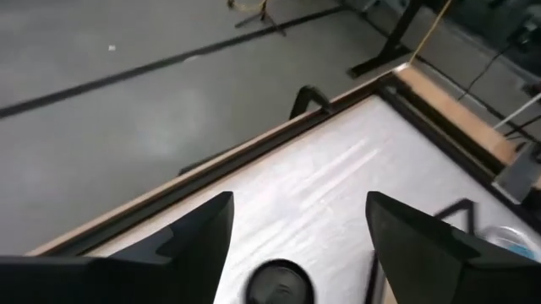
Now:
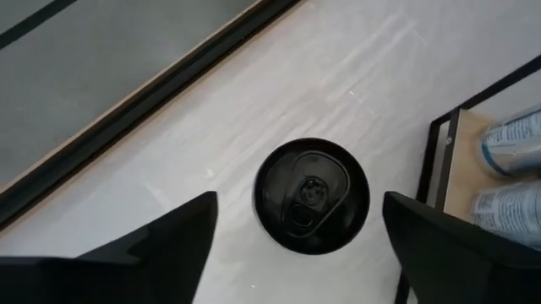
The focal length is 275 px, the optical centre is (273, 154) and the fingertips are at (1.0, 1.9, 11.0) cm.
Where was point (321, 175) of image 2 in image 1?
[288, 284]
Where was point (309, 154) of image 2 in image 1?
[282, 269]
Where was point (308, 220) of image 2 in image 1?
out of view
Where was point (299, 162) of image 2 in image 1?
[275, 274]
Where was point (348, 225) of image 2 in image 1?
out of view
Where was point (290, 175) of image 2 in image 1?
[269, 283]
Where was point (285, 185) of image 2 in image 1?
[265, 290]
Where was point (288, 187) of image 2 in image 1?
[267, 292]
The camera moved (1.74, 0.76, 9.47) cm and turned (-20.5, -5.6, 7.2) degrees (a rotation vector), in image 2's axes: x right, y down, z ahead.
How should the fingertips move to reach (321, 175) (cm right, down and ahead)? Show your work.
Match in image 1: (288, 284)
Lens distortion: small
Without the rotation = (288, 284) rotated by (20.5, 5.6, -7.2) degrees = (322, 174)
Disparity in x = 322 - 321 = 1 px, too small to triangulate
Estimated depth ≈ 12.8 cm
Right of the camera = (x - centre x) · depth / focal length = (321 - 273) · 12.8 / 275 = 2.2 cm
Down from the camera = (y - centre y) · depth / focal length = (175 - 154) · 12.8 / 275 = 1.0 cm
Offset = (right, down, depth) - fingertips = (2.2, 1.0, 12.8) - (1.0, 1.9, 11.0) = (1.2, -0.9, 1.8) cm
Between the fingers? no
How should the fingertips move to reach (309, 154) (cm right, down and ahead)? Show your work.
Match in image 1: (282, 269)
Lens distortion: small
Without the rotation = (282, 269) rotated by (20.5, 5.6, -7.2) degrees = (315, 162)
Disparity in y = 162 - 154 = 8 px, too small to triangulate
Estimated depth ≈ 13.0 cm
Right of the camera = (x - centre x) · depth / focal length = (309 - 273) · 13.0 / 275 = 1.7 cm
Down from the camera = (y - centre y) · depth / focal length = (154 - 154) · 13.0 / 275 = 0.0 cm
Offset = (right, down, depth) - fingertips = (1.7, 0.0, 13.0) - (1.0, 1.9, 11.0) = (0.7, -1.9, 2.0) cm
Between the fingers? no
